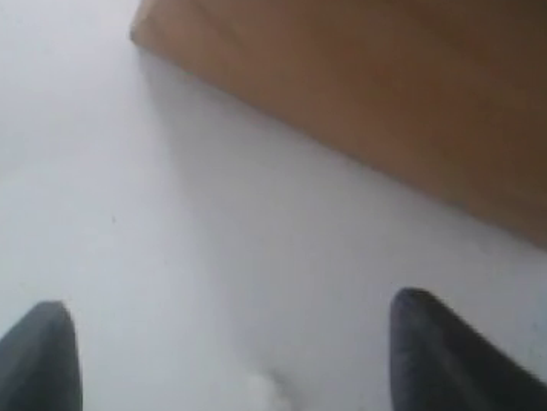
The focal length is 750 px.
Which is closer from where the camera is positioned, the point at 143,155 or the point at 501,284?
the point at 143,155

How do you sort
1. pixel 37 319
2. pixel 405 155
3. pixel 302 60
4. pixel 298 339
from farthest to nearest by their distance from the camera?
pixel 298 339
pixel 405 155
pixel 302 60
pixel 37 319

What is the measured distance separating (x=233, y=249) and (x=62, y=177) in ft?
0.229

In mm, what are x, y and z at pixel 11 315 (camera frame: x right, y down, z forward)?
(-91, 38, 262)

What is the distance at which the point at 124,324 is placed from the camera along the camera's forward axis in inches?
10.81

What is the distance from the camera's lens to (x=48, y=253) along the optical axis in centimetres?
26.7

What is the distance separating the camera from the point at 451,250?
0.321 meters

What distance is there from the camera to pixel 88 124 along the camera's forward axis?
274 mm

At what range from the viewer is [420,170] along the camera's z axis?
0.269 m

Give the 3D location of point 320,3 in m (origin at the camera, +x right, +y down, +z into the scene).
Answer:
(0.011, -0.049, 0.181)

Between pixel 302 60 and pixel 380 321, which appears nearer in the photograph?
pixel 302 60

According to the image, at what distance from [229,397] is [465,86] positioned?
15.3 cm

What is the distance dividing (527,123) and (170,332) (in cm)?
14.9

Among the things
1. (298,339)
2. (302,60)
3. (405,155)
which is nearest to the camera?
(302,60)

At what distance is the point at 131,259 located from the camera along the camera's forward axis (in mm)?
276

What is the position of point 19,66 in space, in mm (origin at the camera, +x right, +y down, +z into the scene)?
(-92, -50, 266)

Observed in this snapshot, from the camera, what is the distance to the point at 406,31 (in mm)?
176

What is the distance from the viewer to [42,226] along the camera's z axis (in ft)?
0.874

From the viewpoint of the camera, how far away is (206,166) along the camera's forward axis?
288mm

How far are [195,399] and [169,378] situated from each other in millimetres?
13

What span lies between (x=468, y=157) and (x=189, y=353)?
123 mm

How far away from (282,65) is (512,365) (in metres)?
0.147

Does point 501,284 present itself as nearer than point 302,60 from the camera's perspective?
No
